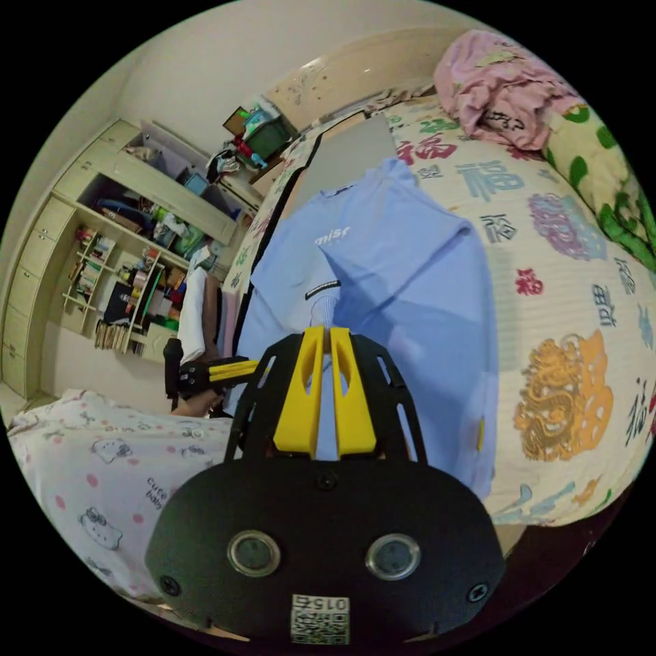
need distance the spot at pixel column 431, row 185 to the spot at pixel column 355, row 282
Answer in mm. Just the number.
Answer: 385
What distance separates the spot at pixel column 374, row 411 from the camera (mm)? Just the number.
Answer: 71
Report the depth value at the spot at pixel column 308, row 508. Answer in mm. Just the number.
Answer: 39
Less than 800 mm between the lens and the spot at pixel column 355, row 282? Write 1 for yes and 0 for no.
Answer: 1
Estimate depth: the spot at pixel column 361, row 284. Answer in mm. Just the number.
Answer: 416
